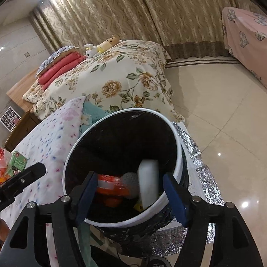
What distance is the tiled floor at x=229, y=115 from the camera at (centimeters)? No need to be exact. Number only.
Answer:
67
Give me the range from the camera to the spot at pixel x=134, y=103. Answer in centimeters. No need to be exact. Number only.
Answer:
84
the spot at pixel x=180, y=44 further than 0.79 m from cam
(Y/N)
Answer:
Y
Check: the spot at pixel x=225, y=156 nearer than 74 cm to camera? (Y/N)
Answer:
Y
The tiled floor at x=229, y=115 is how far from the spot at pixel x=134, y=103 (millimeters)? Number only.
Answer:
660
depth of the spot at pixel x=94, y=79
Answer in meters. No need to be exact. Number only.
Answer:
0.81
